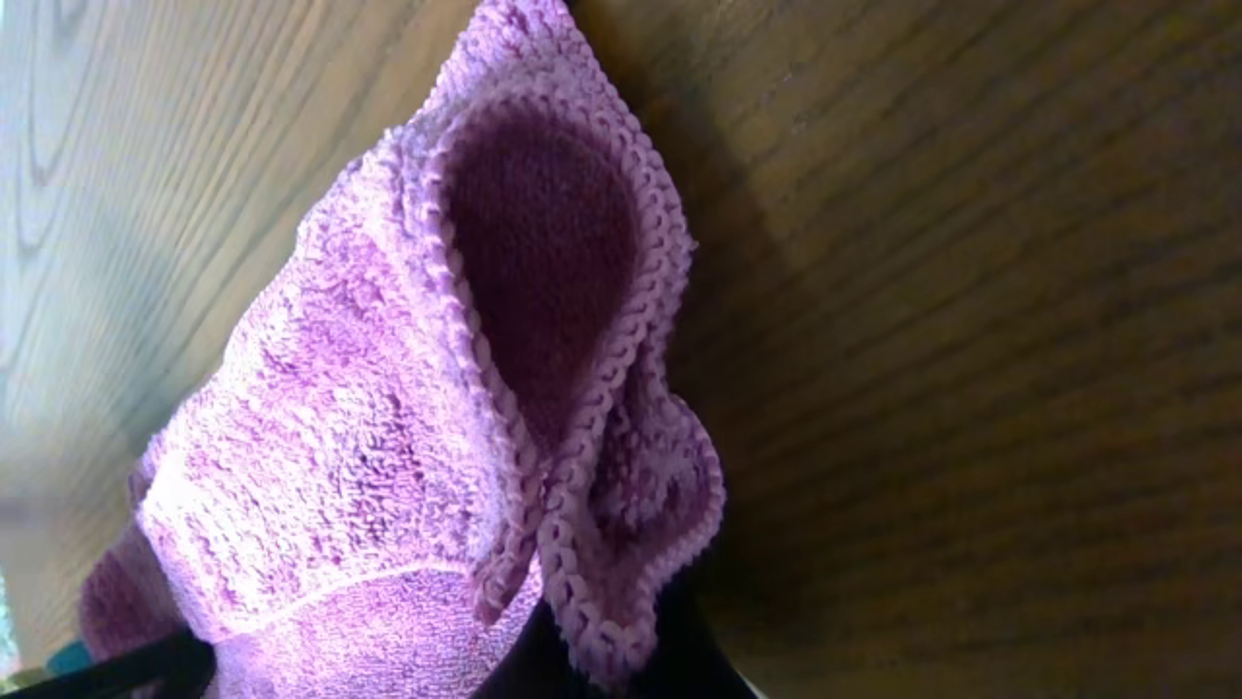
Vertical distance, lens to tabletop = 8 cm.
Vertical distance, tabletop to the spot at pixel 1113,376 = 0 cm.
